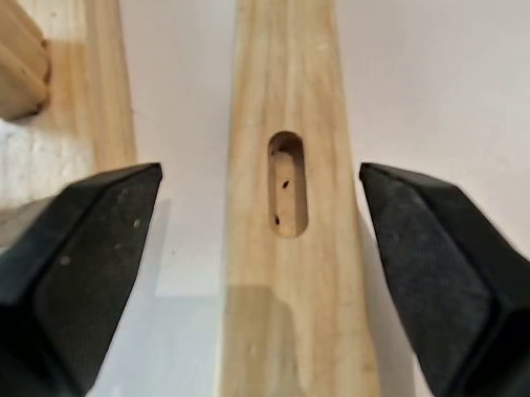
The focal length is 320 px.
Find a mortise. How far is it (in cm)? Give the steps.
Pixel: (289, 217)
Endpoints: (269, 185), (306, 184)
Span in the image = √((306 - 269)² + (185 - 184)²) = 37 px
True span ≈ 1.1 cm
Distance from the camera = focal length · true span / span in the image = 320 · 1.1 / 37 = 9.5 cm
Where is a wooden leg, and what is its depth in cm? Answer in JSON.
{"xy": [2, 72], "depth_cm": 9.3}
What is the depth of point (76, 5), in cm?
12.8
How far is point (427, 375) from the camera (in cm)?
6.6
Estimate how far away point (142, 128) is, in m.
0.131
